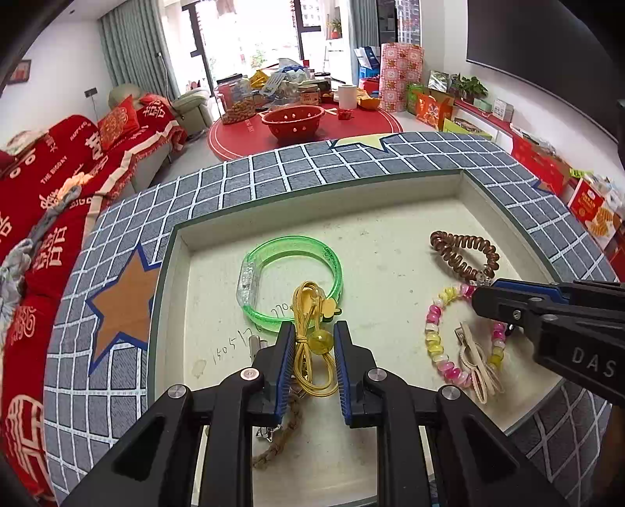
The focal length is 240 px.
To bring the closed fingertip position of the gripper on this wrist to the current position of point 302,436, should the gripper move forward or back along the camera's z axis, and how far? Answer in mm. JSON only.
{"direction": "back", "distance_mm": 21}

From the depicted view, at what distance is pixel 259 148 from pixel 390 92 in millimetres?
1999

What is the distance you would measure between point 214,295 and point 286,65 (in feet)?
4.283

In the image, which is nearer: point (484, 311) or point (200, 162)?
point (484, 311)

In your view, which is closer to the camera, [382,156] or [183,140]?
[382,156]

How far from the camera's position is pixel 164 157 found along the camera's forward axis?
58.24 inches

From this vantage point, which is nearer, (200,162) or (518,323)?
(518,323)

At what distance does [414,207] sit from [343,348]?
0.170m

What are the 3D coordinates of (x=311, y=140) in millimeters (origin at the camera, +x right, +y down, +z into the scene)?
(-11, -351, 602)

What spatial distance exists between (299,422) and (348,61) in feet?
12.215

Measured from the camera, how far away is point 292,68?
0.916 meters

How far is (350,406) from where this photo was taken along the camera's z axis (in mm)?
68

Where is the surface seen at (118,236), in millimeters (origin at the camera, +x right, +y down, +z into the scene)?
(-272, -42, 249)

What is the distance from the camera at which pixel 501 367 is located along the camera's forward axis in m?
0.115

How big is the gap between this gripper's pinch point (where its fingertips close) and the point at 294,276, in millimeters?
55

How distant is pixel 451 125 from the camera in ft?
4.563

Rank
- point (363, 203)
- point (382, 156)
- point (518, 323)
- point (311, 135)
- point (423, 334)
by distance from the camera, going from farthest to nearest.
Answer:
point (311, 135)
point (382, 156)
point (363, 203)
point (423, 334)
point (518, 323)

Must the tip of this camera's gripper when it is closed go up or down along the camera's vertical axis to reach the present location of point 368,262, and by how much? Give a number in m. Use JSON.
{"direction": "up", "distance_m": 0.038}

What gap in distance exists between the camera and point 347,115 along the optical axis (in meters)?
0.696

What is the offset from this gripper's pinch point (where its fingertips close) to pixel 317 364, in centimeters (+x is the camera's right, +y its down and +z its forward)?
(0.1, 2.3, 0.5)

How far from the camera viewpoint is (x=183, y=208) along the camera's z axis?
0.260 metres

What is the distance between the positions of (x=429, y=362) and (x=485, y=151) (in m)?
0.378

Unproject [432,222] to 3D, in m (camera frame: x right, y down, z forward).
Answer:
(0.107, -0.041, 0.201)

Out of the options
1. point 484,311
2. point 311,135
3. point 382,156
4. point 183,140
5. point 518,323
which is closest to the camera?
point 518,323

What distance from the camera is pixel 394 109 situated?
1.946m

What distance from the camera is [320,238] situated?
0.198 m

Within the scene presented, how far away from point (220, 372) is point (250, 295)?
0.184ft
